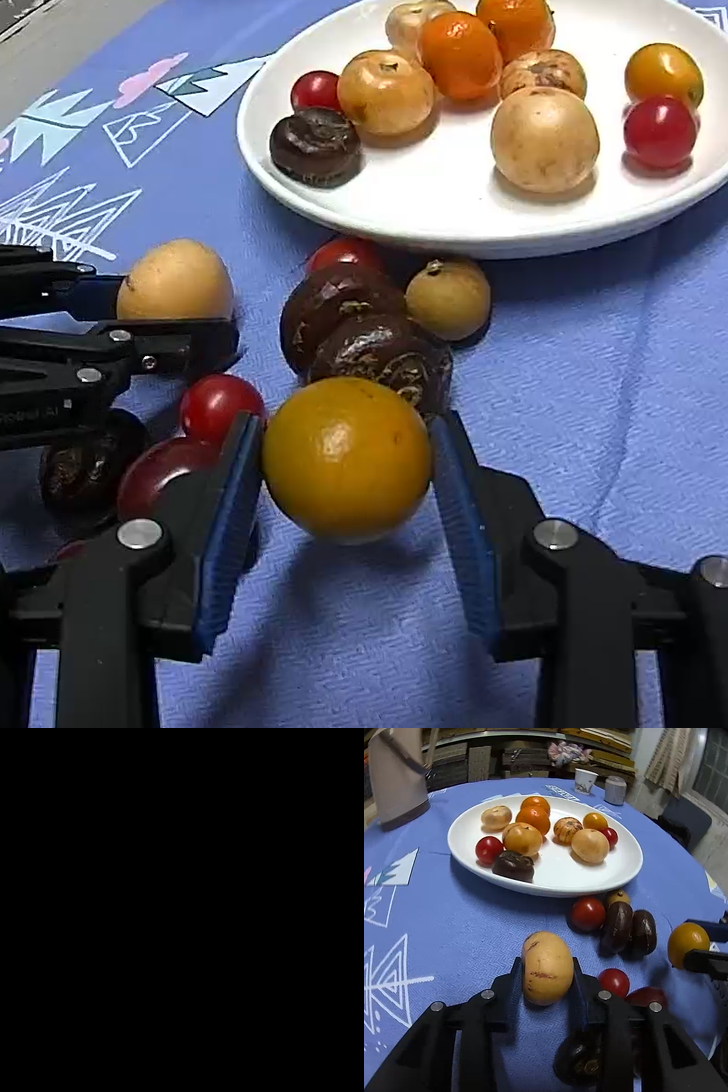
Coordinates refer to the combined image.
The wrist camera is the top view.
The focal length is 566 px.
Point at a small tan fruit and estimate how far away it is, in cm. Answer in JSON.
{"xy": [447, 297], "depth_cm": 17.5}
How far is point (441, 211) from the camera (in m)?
0.225
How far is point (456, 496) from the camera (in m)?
0.092
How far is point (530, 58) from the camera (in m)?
0.234
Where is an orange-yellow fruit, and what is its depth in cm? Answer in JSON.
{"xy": [346, 458], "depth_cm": 10.6}
